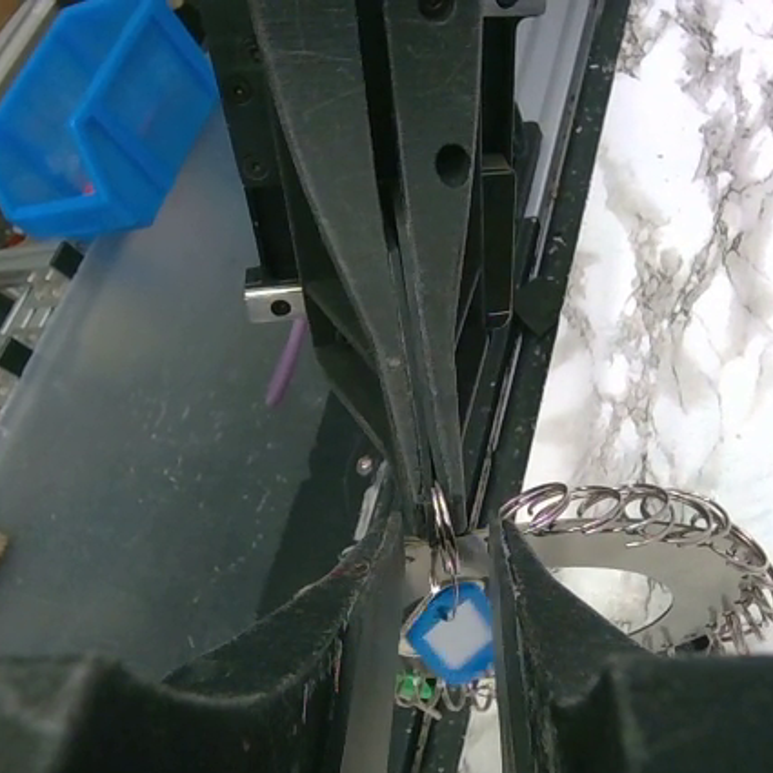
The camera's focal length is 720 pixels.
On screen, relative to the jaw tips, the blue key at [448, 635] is lower.
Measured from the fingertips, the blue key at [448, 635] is 33 mm away.
